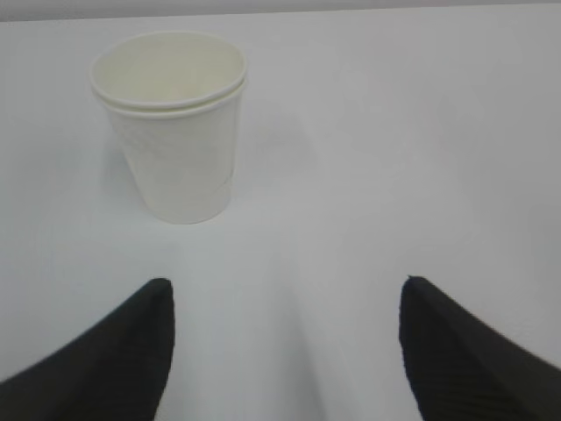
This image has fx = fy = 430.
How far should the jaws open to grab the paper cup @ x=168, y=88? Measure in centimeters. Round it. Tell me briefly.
The width of the paper cup @ x=168, y=88 is 6cm.
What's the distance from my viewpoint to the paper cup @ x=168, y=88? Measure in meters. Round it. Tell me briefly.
The depth of the paper cup @ x=168, y=88 is 0.23m.
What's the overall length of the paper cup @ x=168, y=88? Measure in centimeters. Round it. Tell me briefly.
The overall length of the paper cup @ x=168, y=88 works out to 10cm.
